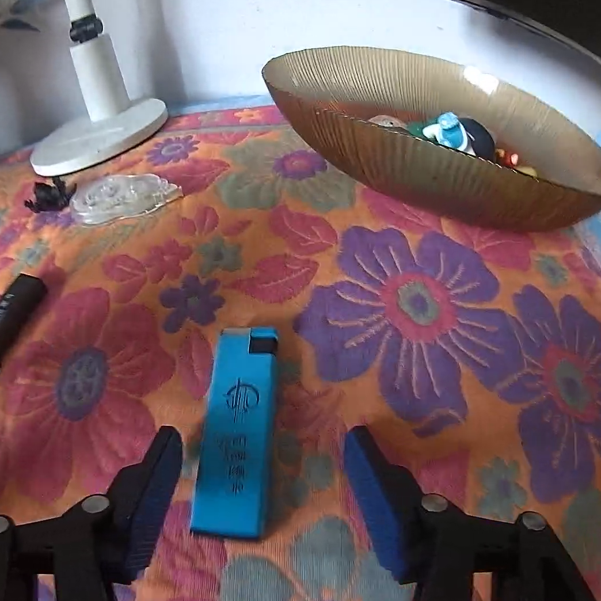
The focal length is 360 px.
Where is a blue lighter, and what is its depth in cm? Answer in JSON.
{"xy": [239, 430], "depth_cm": 11.9}
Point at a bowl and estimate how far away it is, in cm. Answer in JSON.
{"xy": [428, 177], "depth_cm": 14.1}
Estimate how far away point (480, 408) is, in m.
0.125
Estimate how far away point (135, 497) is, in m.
0.077
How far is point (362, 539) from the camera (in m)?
0.104
